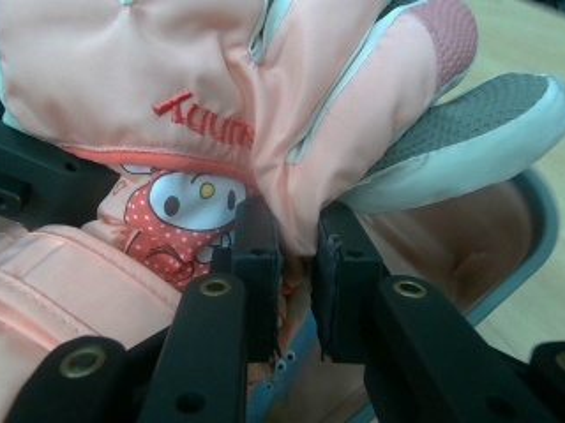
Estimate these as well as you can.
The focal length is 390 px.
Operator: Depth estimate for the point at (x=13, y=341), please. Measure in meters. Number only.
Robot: 0.070
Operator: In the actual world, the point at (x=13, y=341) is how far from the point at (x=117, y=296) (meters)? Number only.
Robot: 0.021
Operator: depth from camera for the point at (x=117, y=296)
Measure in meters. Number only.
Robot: 0.076
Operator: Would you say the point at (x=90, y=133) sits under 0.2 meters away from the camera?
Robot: yep
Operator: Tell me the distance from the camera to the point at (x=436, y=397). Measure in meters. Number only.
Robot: 0.047
